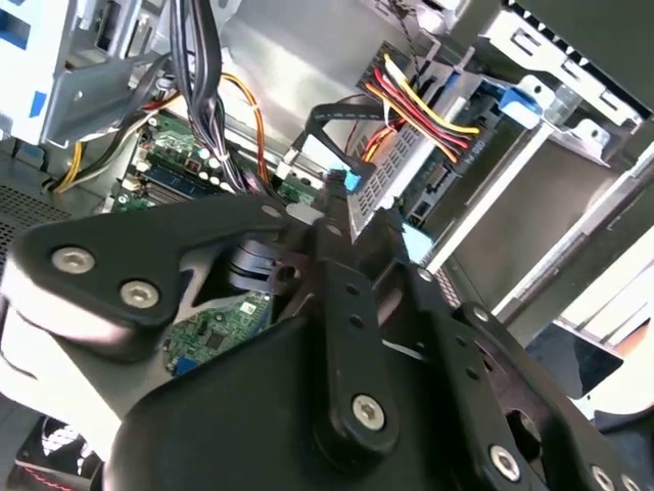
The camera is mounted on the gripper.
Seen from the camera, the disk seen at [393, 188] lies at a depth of 202mm.
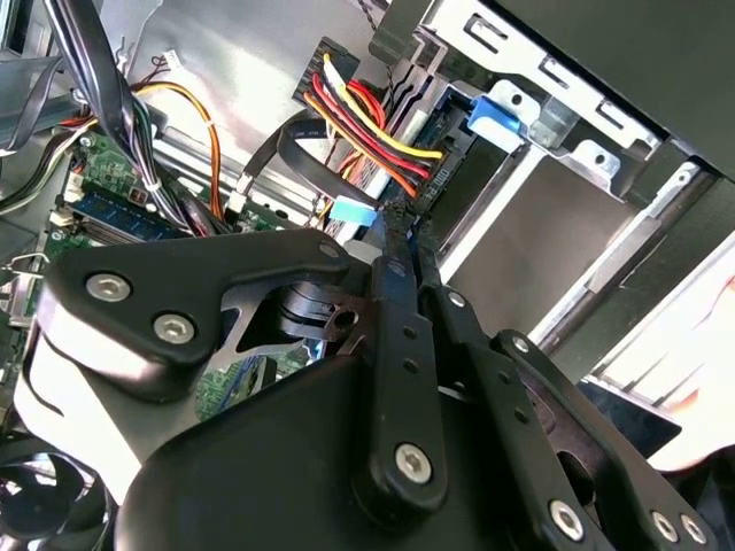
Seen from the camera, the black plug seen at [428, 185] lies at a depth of 148mm.
